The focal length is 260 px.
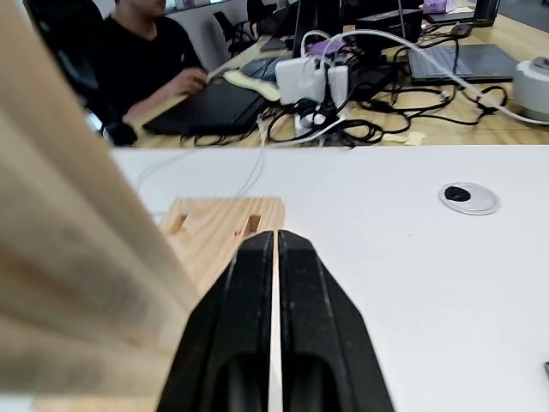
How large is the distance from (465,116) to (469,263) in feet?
1.113

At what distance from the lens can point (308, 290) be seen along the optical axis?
0.216 feet

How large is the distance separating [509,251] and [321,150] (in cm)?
26.8

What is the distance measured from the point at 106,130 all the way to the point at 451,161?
663mm

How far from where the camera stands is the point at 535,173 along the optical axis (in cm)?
30.1

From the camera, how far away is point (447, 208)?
0.283 m

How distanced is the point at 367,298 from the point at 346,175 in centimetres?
18.7

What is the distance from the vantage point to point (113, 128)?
23.01 inches

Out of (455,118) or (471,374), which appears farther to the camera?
(455,118)

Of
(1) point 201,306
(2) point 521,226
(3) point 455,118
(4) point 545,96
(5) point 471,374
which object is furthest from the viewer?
(3) point 455,118

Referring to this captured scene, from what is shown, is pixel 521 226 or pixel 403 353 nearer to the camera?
pixel 403 353

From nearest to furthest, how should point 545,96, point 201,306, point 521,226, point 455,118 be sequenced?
point 201,306, point 521,226, point 545,96, point 455,118

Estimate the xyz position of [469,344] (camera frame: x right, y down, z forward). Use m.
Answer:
(0.138, 0.087, 0.183)

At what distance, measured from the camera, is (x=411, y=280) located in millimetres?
227

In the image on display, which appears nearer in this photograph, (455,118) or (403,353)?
(403,353)

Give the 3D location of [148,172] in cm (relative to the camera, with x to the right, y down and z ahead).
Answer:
(-21.6, -8.5, 45.0)

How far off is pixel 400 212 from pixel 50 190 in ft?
0.972

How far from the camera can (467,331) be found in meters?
0.190

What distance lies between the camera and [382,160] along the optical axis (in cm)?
37.0

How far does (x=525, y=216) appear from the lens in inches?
10.16

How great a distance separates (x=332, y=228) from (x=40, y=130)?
25.2 cm

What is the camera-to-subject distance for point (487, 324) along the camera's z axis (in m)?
0.191

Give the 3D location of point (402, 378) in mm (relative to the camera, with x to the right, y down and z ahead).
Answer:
(86, 105, 174)
